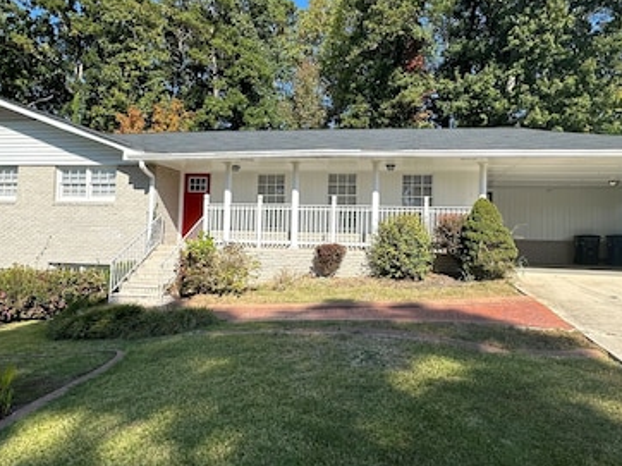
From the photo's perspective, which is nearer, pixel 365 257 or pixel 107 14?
pixel 365 257

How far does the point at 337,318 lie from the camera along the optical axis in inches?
299

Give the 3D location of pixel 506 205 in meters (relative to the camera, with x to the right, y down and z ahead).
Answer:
(7.10, -1.01, 16.83)

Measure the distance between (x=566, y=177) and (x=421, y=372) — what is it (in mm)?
12196

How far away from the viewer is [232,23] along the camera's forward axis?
1139 inches

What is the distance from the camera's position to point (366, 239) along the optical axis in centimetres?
1209

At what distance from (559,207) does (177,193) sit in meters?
13.0

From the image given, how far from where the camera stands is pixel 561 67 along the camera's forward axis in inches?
786

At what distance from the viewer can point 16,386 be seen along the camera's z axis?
5198 millimetres

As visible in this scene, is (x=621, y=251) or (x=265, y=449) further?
(x=621, y=251)

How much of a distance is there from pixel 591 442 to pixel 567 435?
15cm

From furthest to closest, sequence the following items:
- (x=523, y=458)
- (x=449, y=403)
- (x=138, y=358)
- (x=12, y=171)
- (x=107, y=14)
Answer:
(x=107, y=14), (x=12, y=171), (x=138, y=358), (x=449, y=403), (x=523, y=458)

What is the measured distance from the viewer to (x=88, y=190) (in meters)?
13.2

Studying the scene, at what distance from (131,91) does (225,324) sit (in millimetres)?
22304

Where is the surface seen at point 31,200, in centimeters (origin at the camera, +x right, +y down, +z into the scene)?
(-748, -90, 1327)

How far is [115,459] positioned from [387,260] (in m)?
8.38

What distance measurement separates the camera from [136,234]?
41.8 feet

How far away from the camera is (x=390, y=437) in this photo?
11.1 feet

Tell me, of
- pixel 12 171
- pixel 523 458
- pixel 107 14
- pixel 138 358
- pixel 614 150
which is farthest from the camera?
pixel 107 14

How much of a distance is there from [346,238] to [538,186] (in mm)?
8297

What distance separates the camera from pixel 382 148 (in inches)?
461

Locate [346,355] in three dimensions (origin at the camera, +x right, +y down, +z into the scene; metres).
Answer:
(0.41, 1.37, 5.40)

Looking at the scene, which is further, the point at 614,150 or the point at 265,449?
the point at 614,150
